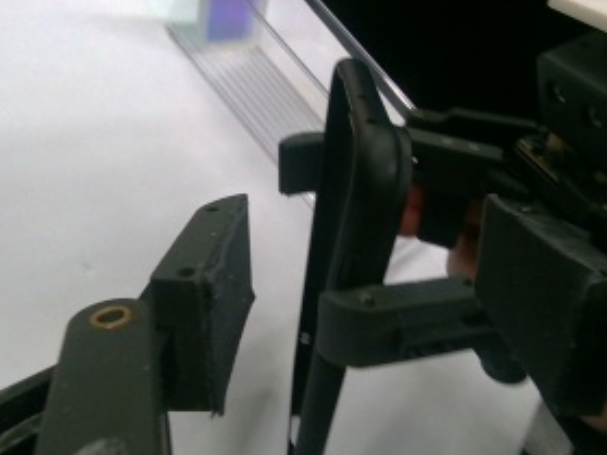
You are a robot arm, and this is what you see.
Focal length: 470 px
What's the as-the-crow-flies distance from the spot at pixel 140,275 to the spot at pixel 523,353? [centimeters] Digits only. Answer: 20.3
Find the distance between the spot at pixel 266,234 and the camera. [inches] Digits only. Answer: 12.3
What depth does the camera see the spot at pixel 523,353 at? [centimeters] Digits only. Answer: 8.7
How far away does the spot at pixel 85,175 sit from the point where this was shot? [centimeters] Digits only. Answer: 26.4
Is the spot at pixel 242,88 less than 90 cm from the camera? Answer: yes
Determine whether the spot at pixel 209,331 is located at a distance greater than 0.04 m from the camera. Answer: yes
